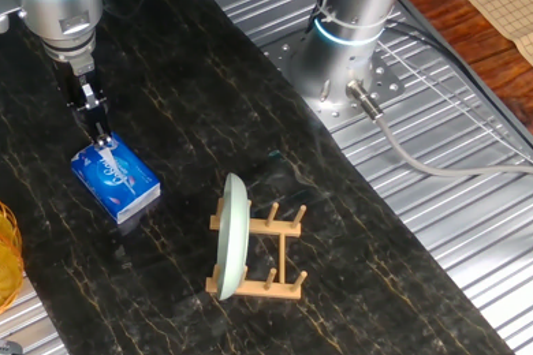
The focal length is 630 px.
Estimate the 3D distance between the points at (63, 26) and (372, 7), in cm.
53.0
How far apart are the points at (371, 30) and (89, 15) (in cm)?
53.6
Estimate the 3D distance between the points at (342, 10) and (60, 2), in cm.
51.9
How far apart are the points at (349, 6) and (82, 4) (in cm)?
49.0
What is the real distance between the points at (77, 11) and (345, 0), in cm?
48.8
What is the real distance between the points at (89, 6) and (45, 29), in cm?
5.8
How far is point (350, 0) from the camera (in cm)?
100.0
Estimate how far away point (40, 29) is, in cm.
73.1
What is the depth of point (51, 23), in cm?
71.7
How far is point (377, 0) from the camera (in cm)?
99.2
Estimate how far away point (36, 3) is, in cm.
70.0
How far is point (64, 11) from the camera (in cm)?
70.2
